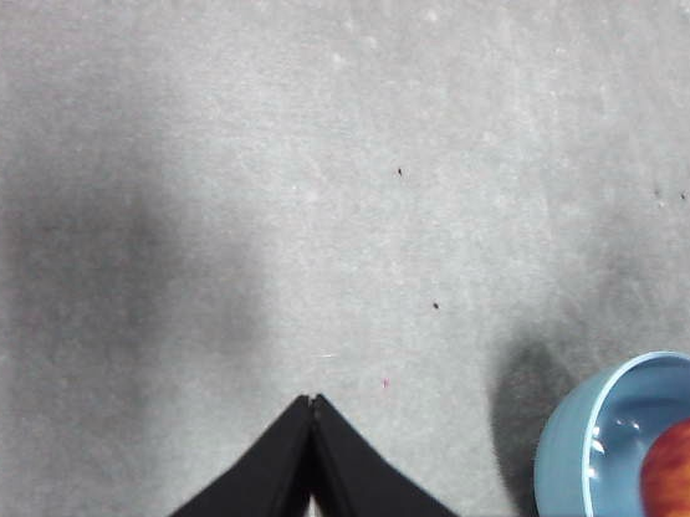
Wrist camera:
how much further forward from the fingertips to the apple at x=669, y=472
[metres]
Around 0.073 m.
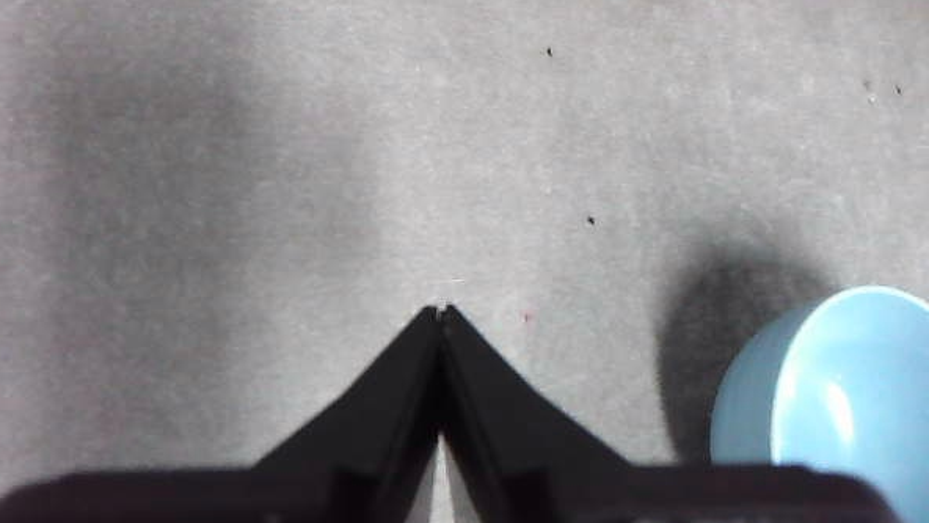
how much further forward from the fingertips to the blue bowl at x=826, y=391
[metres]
Around 0.141 m.
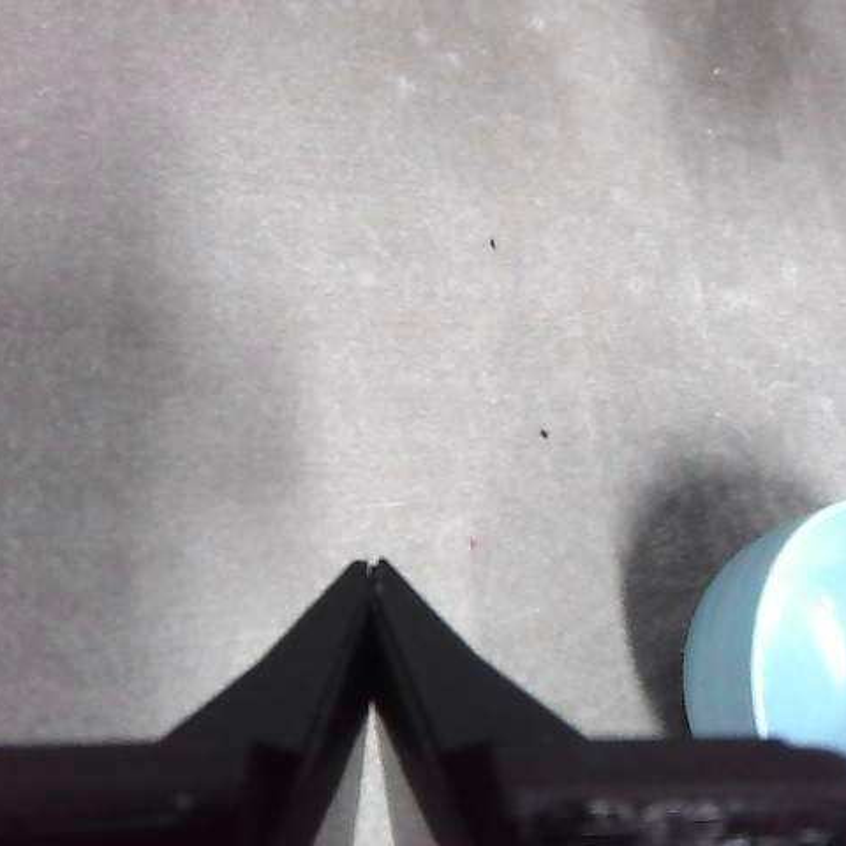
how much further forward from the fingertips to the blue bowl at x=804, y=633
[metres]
Around 0.142 m.
